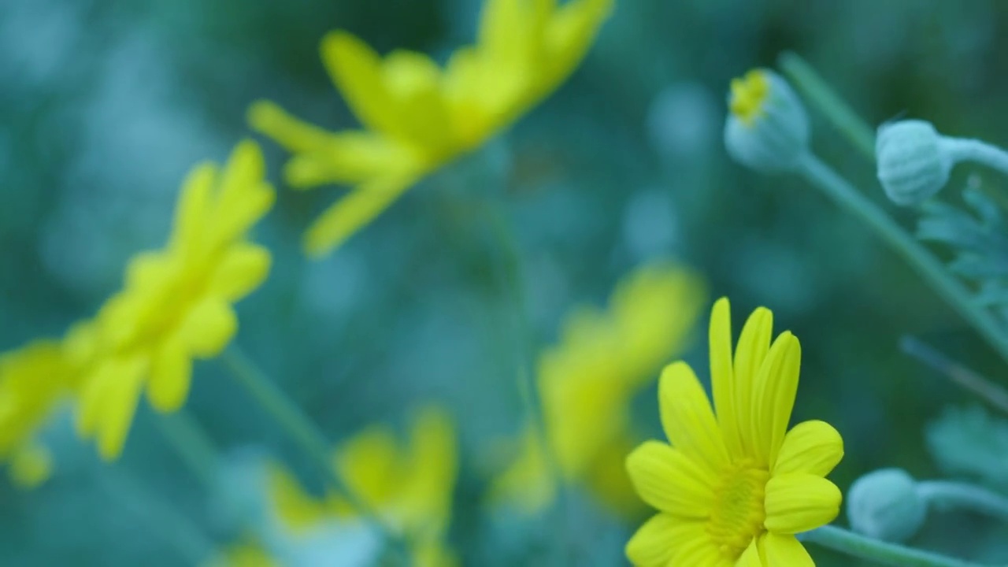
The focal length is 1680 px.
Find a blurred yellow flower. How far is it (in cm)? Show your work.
Position in the image: (177, 298)
Edge pixels: (99, 450), (259, 150)
Apparent span = √((259 − 99)² + (450 − 150)²) = 340 px
True span ≈ 5.5 cm
Distance = focal length × true span ÷ apparent span = 1680 × 5.5 ÷ 340 = 27.2 cm
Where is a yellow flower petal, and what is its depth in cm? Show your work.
Position in the image: (724, 374)
Edge pixels: (718, 300), (730, 451)
Apparent span = √((730 − 718)² + (451 − 300)²) = 151 px
True span ≈ 1.7 cm
Distance = focal length × true span ÷ apparent span = 1680 × 1.7 ÷ 151 = 18.9 cm
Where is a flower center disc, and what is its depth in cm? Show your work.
Position in the image: (738, 509)
Edge pixels: (727, 556), (749, 463)
Apparent span = √((749 − 727)² + (556 − 463)²) = 96 px
True span ≈ 1.1 cm
Distance = focal length × true span ÷ apparent span = 1680 × 1.1 ÷ 96 = 19.3 cm
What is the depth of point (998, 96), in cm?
36.0
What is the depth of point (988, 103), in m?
0.36
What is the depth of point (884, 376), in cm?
35.6
